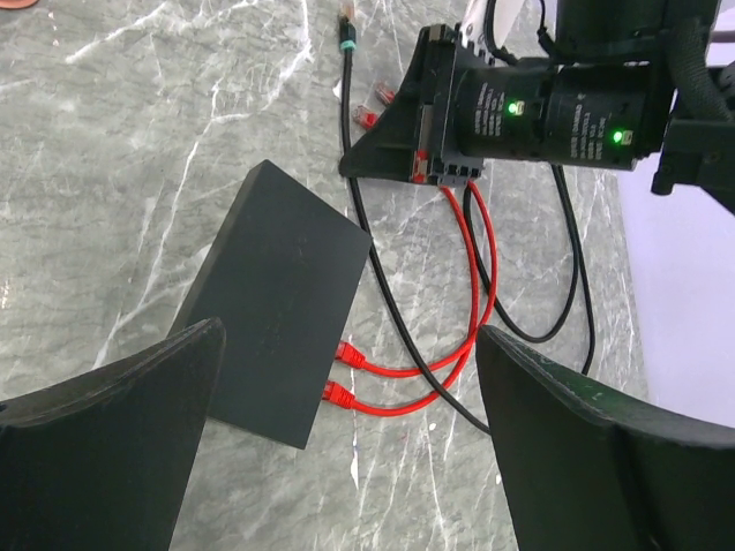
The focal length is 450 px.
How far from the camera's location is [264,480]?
0.28 meters

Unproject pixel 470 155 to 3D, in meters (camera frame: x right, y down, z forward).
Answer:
(0.068, -0.080, 0.300)

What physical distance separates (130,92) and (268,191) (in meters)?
0.10

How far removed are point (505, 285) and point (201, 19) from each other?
1.229 feet

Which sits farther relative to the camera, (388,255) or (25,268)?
(388,255)

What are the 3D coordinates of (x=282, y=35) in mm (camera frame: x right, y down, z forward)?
(-66, -187, 350)

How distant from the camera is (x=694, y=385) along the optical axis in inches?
27.75

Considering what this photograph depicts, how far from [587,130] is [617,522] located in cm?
22.6

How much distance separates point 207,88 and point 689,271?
76.2 centimetres

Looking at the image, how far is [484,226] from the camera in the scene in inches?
19.03

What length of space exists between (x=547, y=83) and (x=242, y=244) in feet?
0.65

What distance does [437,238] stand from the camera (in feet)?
1.42

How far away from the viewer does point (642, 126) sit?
23.1cm

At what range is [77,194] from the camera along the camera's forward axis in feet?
0.79

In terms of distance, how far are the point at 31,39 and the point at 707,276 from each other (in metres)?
0.86

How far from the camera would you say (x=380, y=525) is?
33.4 centimetres

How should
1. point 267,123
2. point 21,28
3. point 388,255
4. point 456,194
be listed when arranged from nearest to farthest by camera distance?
point 21,28 < point 267,123 < point 388,255 < point 456,194

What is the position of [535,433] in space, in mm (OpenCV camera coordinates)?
(36, 34, 95)

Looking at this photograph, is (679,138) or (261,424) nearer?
(679,138)

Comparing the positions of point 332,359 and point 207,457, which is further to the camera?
point 332,359

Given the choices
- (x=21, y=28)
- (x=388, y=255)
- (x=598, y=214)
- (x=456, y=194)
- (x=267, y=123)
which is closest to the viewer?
(x=21, y=28)

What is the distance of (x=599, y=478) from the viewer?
70 millimetres

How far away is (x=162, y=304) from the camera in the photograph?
0.26 metres
